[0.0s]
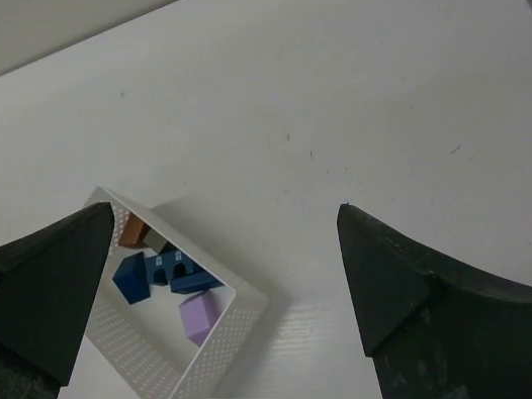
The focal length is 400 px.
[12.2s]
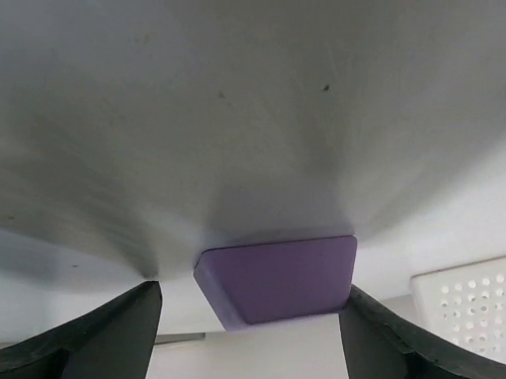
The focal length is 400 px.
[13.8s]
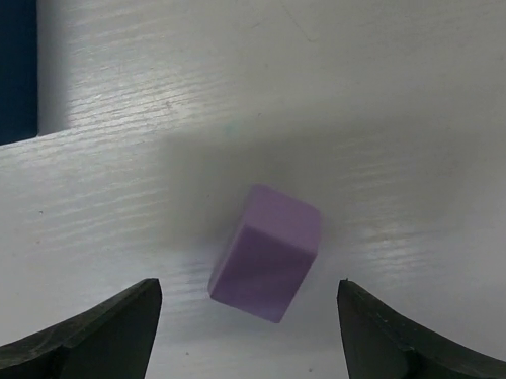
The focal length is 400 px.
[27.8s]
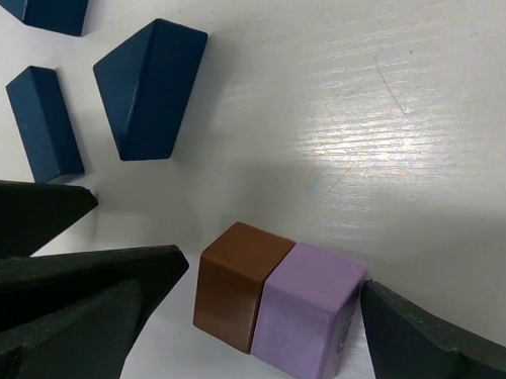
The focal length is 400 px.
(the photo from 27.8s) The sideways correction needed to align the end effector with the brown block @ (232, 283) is 0.2 inches left.
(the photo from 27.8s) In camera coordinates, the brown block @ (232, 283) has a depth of 5.9 inches.
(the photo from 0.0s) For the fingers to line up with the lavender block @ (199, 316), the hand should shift 1.4 inches left.
